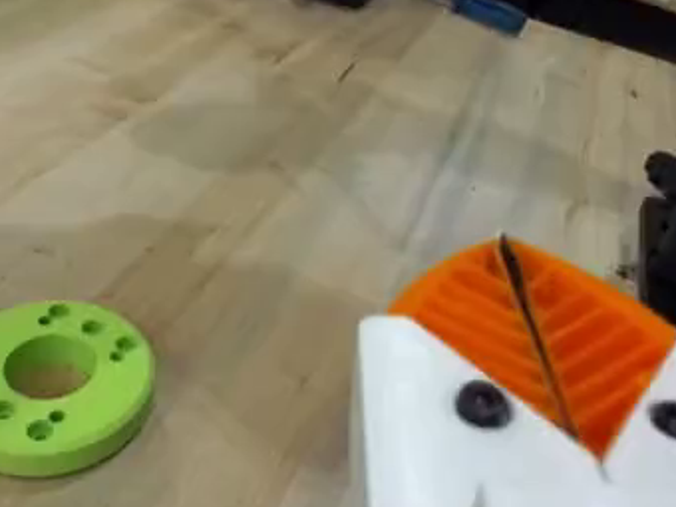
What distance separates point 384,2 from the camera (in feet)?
2.845

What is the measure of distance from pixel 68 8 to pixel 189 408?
0.485 meters

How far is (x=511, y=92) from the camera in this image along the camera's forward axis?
0.717 metres

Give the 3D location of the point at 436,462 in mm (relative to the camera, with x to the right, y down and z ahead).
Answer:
(14, 30, 106)

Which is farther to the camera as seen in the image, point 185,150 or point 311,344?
point 185,150

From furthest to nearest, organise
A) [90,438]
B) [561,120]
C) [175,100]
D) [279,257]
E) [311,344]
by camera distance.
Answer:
[561,120] → [175,100] → [279,257] → [311,344] → [90,438]

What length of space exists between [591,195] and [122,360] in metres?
0.400

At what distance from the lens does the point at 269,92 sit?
0.620m

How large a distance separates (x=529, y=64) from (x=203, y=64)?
0.363 metres

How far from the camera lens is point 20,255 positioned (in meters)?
0.401

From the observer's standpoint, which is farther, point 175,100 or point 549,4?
point 549,4

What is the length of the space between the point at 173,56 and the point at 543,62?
410 mm

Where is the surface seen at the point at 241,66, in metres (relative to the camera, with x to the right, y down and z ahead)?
(-0.087, -0.169, 0.649)

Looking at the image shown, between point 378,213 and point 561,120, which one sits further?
point 561,120

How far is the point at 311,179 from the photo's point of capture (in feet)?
1.708

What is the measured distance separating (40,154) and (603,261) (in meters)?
0.393

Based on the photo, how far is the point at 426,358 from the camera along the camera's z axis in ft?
0.413

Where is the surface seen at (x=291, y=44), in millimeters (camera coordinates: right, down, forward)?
(-46, -207, 708)

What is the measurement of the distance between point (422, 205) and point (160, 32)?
32.5 centimetres

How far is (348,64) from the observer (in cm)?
69.9

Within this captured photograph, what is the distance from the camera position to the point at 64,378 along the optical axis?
339 mm

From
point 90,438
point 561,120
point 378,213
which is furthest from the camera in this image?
point 561,120

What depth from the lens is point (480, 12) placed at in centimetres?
86.9
